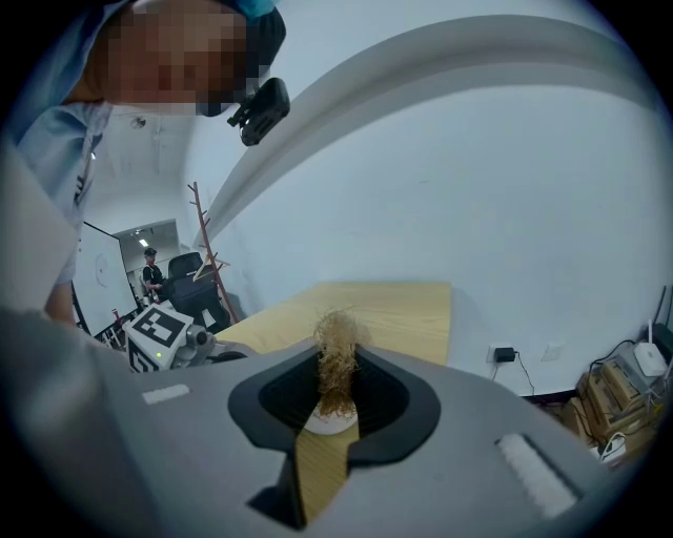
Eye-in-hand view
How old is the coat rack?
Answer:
I can't tell the coat rack's age from a photo.
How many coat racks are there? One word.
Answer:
One
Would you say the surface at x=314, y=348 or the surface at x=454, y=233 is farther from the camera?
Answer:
the surface at x=454, y=233
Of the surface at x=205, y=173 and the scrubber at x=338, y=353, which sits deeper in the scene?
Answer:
the surface at x=205, y=173
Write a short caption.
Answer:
A gripper holds a tan, bristly bundle of fibres in a white-walled room.
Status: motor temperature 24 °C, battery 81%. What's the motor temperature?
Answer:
The motor temperature is 24 °C.
